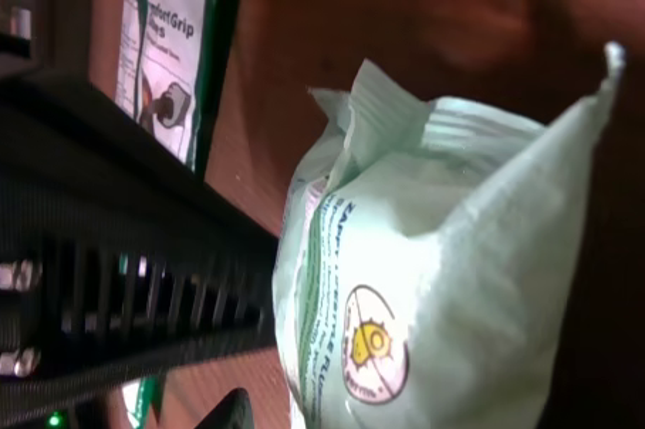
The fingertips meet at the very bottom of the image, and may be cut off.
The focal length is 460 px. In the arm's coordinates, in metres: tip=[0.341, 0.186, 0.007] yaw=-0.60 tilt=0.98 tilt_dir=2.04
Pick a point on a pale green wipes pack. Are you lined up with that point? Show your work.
Pale green wipes pack: pixel (435, 206)
Where the gripper would land if lowered vertically: (407, 402)
Error right in the picture ~ 0.029 m
Error up in the picture ~ 0.043 m
Picture right, in the arm's axes = (cos(yaw), sin(yaw)) = (cos(-0.60), sin(-0.60)) = (0.825, -0.565)
Picture up, in the arm's axes = (-sin(yaw), cos(yaw)) = (0.565, 0.825)
Move = error right * picture right + error up * picture up = 0.029 * (0.825, -0.565) + 0.043 * (0.565, 0.825) = (0.048, 0.019) m
Target = tip + move = (0.341, 0.186) + (0.048, 0.019) = (0.389, 0.205) m
Length of the move = sqrt(0.048**2 + 0.019**2) = 0.052 m
Lined up (within 0.02 m)? 0.052 >= 0.02, so no
